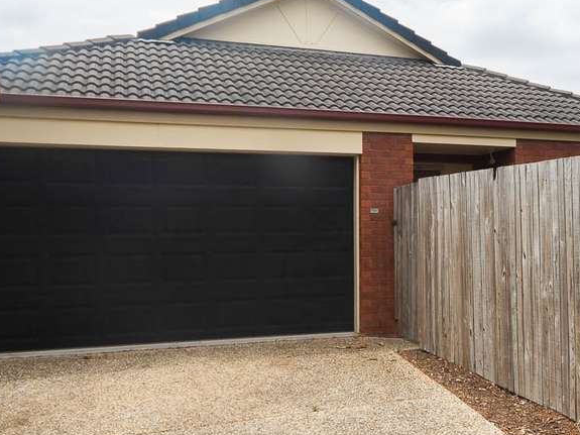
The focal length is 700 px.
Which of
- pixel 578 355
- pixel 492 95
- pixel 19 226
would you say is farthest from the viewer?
pixel 492 95

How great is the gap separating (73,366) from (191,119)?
334 cm

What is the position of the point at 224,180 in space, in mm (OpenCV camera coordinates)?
(-797, -508, 9896)

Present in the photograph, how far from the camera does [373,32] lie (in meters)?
13.9

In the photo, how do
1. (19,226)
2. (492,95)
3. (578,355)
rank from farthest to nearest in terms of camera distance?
(492,95)
(19,226)
(578,355)

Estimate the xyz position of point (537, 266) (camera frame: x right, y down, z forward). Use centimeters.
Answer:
(215, 43, 578)

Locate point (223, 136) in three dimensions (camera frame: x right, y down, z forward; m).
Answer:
(-0.80, -1.08, 9.78)

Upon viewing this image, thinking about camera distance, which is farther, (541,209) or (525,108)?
(525,108)

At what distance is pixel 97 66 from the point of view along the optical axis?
35.7 ft

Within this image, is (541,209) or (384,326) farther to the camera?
(384,326)

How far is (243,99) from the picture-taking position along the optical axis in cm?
992

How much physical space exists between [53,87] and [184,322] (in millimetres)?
3377

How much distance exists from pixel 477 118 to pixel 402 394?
509 cm

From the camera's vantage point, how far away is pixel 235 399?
22.5 ft

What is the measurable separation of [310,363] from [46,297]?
3.53 meters

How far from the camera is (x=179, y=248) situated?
9.81 meters

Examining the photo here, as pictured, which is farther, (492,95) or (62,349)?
(492,95)

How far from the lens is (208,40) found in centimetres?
1340

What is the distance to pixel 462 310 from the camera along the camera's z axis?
24.3ft

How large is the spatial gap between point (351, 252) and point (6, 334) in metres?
4.36

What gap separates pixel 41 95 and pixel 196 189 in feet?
6.83

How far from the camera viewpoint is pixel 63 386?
25.8 ft

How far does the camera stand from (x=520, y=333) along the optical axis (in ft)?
20.0
